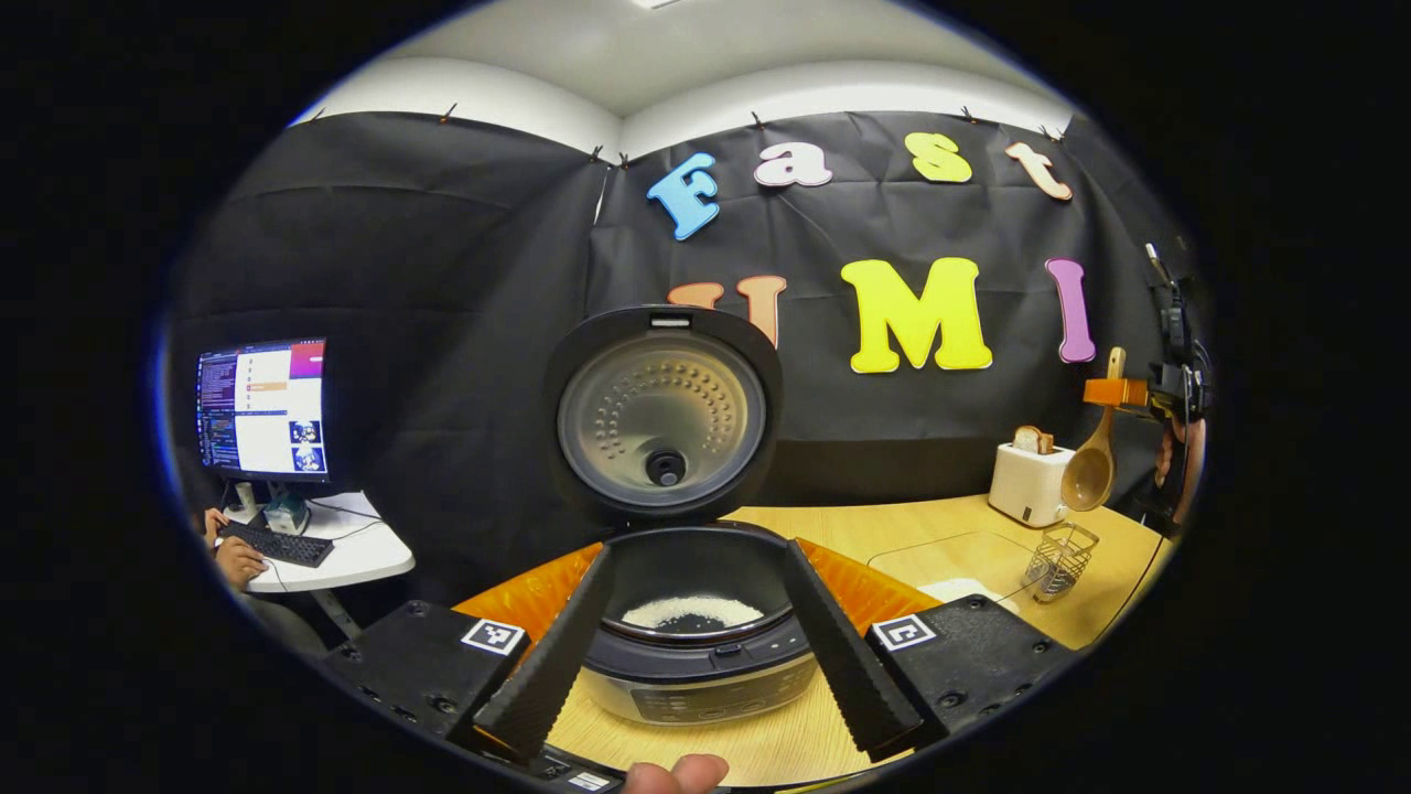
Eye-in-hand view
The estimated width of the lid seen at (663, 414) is 22 centimeters.
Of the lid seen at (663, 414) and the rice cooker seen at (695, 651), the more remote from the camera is the lid.
